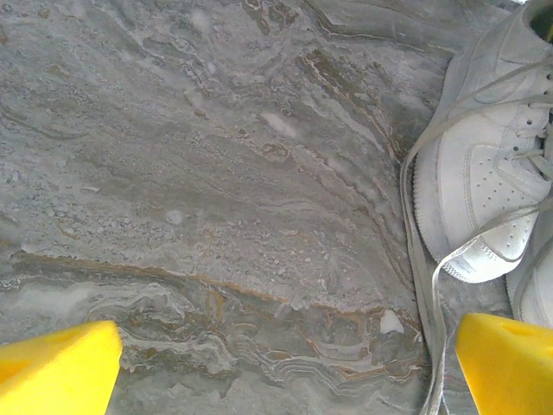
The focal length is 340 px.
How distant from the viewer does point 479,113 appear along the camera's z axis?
0.29 m

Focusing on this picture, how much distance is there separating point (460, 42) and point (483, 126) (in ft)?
0.61

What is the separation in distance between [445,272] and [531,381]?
246 millimetres

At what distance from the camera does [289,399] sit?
0.716ft

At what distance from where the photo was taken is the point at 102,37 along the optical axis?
246 millimetres

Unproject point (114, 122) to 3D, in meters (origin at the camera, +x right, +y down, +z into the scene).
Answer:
(-0.114, -0.059, 0.231)

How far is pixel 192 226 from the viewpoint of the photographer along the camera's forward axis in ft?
0.75

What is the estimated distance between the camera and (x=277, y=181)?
0.26 metres

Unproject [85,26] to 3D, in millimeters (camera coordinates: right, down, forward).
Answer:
(-142, -132, 244)

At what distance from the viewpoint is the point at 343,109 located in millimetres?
308

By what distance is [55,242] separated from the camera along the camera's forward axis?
0.20m

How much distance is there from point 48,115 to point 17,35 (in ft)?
0.20

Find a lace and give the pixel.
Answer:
[423, 277]

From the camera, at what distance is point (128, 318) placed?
0.20 m

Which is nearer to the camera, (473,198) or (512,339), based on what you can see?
(512,339)

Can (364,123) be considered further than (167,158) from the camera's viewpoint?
Yes

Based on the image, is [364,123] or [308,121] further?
[364,123]

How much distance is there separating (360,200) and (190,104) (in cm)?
15.6
